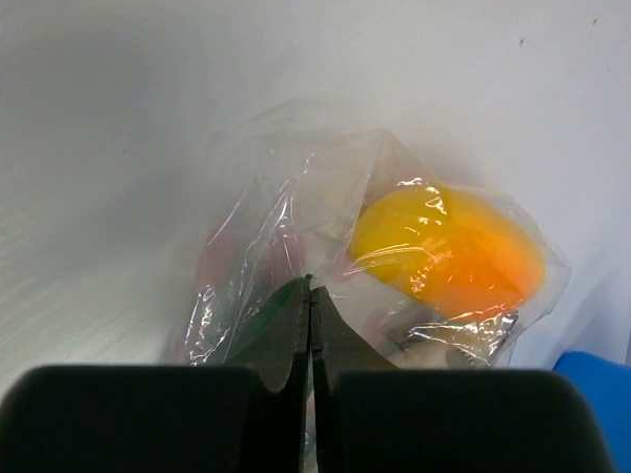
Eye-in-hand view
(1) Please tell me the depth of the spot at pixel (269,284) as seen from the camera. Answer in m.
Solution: About 0.175 m
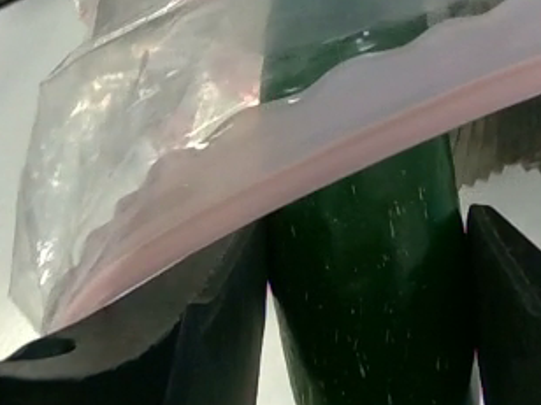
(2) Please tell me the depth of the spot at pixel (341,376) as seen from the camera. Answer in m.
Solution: About 0.123 m
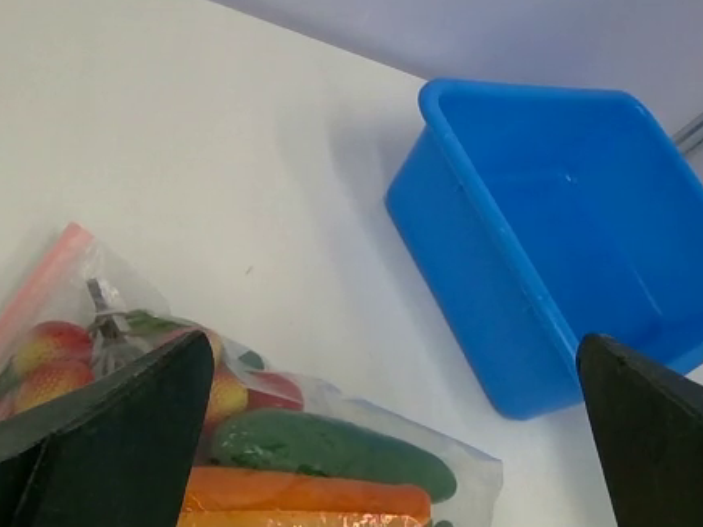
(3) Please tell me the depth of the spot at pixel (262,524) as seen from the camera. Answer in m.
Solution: About 0.283 m
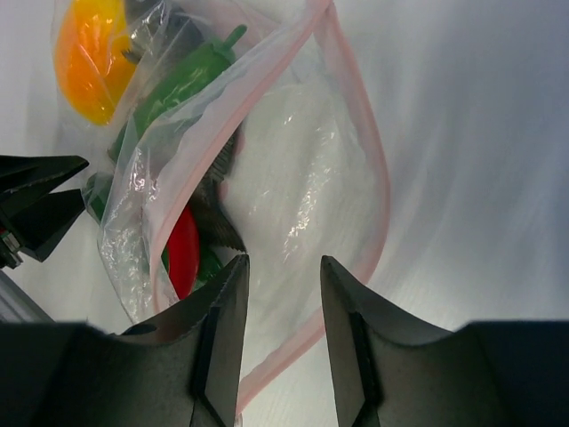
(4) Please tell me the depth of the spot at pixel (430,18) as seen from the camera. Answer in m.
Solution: About 0.190 m
